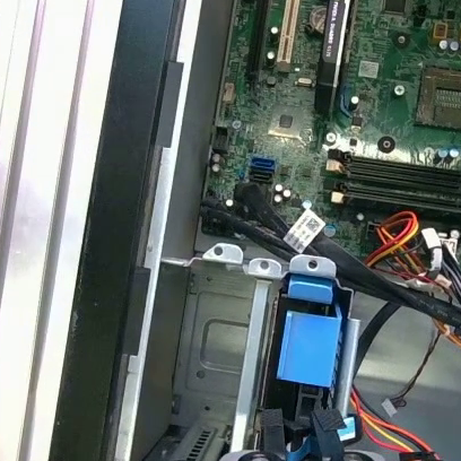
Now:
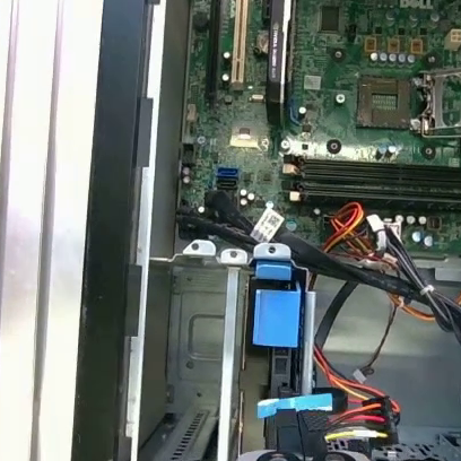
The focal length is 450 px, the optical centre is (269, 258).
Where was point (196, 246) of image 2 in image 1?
[219, 251]
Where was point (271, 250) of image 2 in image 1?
[312, 264]
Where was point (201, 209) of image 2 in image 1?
[229, 202]
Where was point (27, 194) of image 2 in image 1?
[42, 168]
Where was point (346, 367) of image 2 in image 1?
[374, 397]
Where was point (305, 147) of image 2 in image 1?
[354, 142]
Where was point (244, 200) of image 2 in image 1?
[279, 197]
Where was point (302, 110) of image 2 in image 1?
[354, 99]
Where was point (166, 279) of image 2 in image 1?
[182, 278]
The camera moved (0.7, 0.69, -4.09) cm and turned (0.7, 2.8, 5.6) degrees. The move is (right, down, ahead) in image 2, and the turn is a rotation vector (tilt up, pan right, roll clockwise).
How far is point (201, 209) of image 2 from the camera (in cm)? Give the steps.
Same point in image 1: (229, 202)
Lens distortion: small
Without the rotation = (229, 202) rotated by (-0.7, -2.8, -5.6) degrees = (202, 213)
Disparity in y = 213 − 209 = 4 px, too small to triangulate
Depth ≈ 34.9 cm
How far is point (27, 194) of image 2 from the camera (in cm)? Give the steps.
Same point in image 1: (42, 168)
Lens distortion: small
Without the rotation = (42, 168) rotated by (-0.7, -2.8, -5.6) degrees = (7, 196)
Disparity in x = 7 − 27 = -20 px
Pixels from centre = 7 − 269 = -262 px
Depth = (focal length × move right − pixels from centre × move ahead) / disparity = (450 × 0.7 − (-262) × (-4.09)) / (-20) = (315 − 1071.58) / (-20) = -756.58 / (-20) = 37.8 cm
